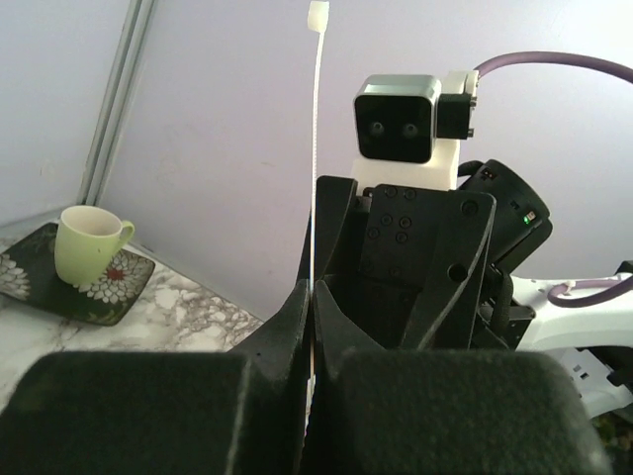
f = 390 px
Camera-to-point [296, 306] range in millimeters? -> About 114 millimeters.
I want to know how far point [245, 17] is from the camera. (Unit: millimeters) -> The depth is 652 millimeters.
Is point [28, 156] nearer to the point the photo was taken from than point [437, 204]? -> No
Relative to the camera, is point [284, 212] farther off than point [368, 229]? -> Yes
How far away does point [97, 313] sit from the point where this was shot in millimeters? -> Roughly 566 millimeters from the viewpoint.
